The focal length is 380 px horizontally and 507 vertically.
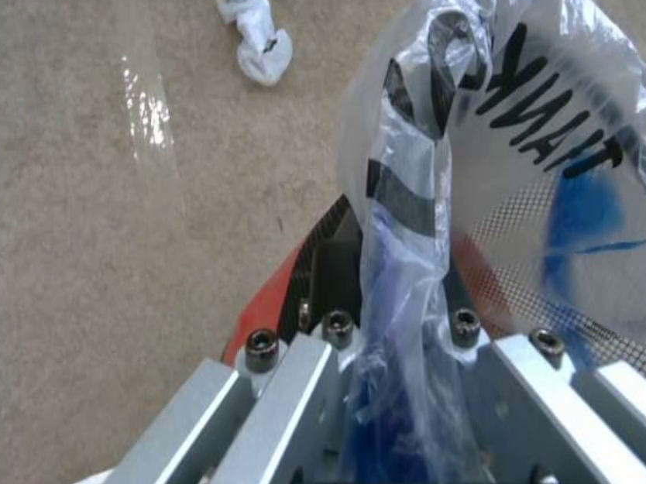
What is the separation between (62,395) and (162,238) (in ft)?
0.441

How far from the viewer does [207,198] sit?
1.428 ft

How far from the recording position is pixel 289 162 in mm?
485

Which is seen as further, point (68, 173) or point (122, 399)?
point (68, 173)

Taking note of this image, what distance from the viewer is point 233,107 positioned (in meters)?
0.487

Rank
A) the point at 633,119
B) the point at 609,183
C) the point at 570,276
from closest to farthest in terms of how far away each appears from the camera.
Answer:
the point at 633,119 → the point at 609,183 → the point at 570,276

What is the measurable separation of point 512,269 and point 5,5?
559 millimetres

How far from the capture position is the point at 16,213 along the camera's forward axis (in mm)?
371

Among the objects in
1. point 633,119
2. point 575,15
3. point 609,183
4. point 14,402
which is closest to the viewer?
point 575,15

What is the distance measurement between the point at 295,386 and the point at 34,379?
35.5cm

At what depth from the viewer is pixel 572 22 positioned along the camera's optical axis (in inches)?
4.91

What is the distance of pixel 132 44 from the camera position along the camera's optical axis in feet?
1.549

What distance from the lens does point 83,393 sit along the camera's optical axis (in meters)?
0.340

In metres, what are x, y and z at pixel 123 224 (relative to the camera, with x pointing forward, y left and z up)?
(0.397, 0.203, 0.013)

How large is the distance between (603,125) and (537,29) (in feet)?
0.189

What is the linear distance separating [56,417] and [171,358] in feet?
0.306

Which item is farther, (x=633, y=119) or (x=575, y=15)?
(x=633, y=119)

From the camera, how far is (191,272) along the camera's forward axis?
402 millimetres

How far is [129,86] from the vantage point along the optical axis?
0.452m

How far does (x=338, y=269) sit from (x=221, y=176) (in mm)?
365

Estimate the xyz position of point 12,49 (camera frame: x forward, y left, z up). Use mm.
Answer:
(424, 336, 157)

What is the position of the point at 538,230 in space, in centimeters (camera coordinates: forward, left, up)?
(20.0, -11.8, 0.5)
